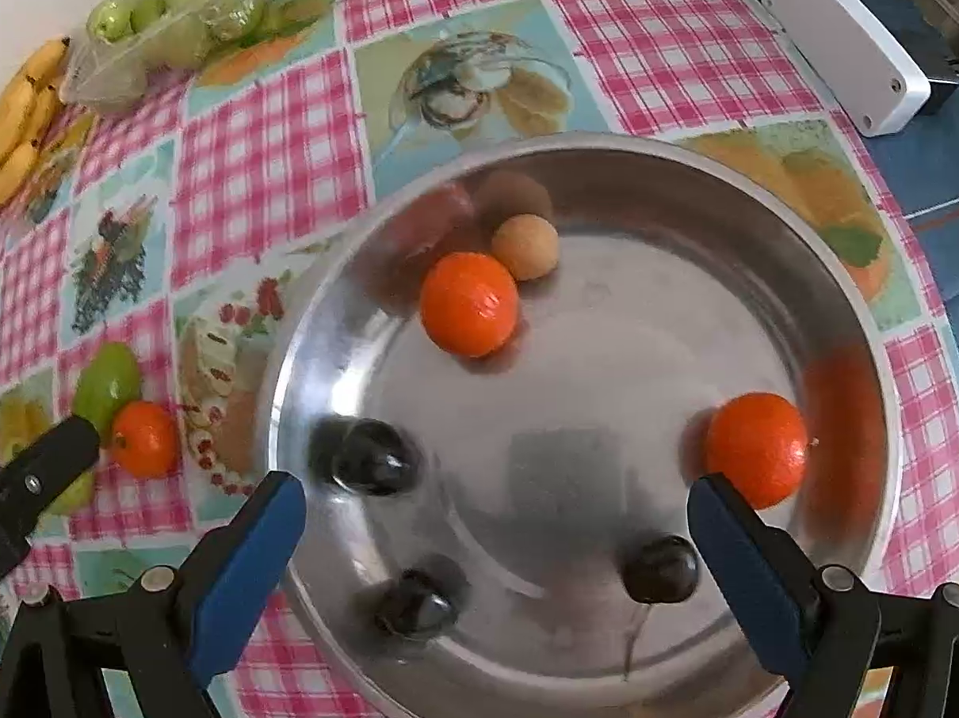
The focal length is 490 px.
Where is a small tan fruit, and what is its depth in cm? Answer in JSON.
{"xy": [525, 247], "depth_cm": 17.5}
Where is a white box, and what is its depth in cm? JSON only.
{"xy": [845, 39], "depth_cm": 16.9}
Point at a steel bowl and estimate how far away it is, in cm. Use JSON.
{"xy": [655, 716], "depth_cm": 12.9}
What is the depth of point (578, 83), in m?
0.215
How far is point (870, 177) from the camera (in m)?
0.183
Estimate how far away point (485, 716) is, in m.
0.135
